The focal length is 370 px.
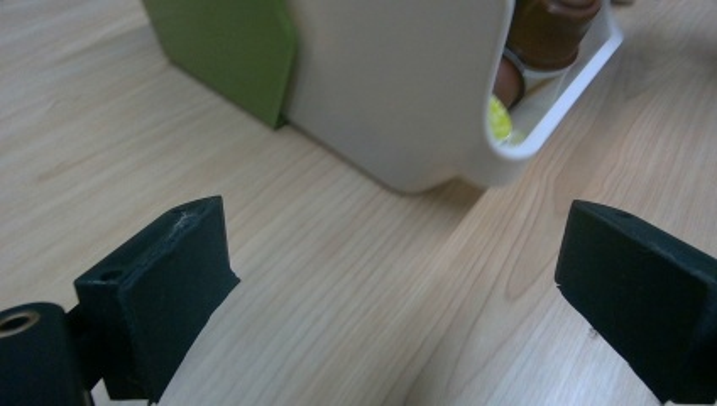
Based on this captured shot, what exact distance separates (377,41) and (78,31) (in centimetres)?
29.0

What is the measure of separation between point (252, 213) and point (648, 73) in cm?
29.6

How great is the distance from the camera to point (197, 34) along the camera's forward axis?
21.0cm

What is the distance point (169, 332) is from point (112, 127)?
207mm

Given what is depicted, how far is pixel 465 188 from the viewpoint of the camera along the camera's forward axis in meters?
0.20

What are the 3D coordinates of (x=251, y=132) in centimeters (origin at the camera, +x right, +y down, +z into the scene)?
(-6.4, -4.2, 22.0)

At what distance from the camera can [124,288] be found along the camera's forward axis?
54 mm

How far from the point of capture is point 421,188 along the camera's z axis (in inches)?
7.20

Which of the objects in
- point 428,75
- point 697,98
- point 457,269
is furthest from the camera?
point 697,98

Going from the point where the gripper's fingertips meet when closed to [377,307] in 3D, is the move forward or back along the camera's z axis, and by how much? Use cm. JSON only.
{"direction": "forward", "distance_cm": 4.1}

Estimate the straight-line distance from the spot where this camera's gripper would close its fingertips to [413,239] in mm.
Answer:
65

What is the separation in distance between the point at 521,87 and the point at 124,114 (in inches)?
9.25

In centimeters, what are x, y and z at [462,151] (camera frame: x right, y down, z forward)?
(3.9, -2.0, 13.9)

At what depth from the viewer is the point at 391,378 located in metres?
0.14

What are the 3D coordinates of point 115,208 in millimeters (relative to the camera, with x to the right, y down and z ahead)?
(-122, 3, 184)

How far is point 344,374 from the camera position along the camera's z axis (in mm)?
138

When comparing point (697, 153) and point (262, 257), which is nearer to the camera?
point (262, 257)

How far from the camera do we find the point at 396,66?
0.444 ft

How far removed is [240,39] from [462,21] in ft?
0.40

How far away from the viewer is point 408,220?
18.2cm

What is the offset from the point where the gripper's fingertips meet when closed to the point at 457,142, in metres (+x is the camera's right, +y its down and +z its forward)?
(0.027, -0.030, 0.024)

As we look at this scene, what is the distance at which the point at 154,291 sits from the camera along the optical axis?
0.06 m

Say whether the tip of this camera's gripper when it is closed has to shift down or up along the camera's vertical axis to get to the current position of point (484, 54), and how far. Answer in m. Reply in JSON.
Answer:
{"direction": "up", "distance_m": 0.051}

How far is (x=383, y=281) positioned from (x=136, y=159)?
154 millimetres

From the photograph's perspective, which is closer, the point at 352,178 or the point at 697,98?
the point at 352,178

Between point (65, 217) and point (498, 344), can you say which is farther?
point (65, 217)

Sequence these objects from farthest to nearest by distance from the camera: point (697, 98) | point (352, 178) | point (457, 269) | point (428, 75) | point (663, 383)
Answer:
point (697, 98)
point (352, 178)
point (457, 269)
point (428, 75)
point (663, 383)
